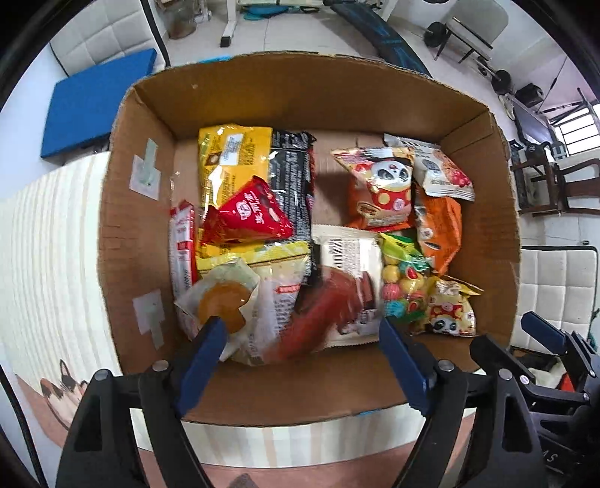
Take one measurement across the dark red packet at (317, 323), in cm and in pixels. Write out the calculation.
True span ≈ 9.1 cm
Edges: (291, 359), (352, 276)
Span in the image = √((352 − 291)² + (359 − 276)²) = 103 px
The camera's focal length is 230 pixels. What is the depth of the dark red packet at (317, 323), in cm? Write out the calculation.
Depth = focal length × true span ÷ span in the image = 230 × 9.1 ÷ 103 = 20.3 cm
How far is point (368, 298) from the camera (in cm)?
20.5
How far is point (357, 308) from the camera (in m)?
0.204
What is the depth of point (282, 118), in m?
0.199
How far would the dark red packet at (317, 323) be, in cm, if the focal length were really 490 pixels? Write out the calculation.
Depth = focal length × true span ÷ span in the image = 490 × 9.1 ÷ 103 = 43.3 cm
